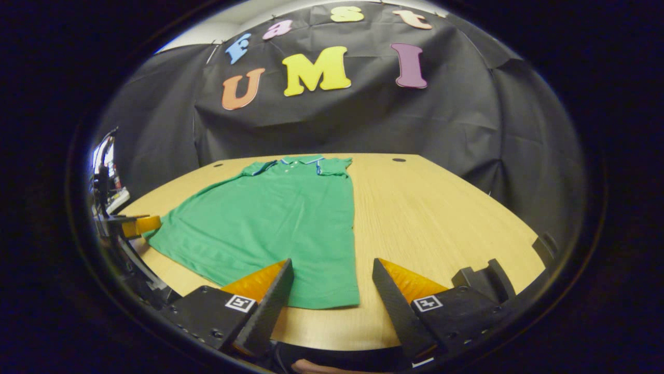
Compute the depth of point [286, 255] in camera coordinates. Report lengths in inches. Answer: Maybe 7.2 inches.
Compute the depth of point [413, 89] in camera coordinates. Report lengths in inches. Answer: Maybe 21.5 inches.
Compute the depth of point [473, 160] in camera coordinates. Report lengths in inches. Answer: Maybe 20.7 inches.
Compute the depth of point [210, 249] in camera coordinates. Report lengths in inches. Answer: Maybe 6.9 inches.
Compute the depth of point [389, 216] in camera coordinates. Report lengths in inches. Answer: Maybe 9.8 inches.
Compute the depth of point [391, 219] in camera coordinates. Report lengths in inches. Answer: Maybe 9.5 inches.
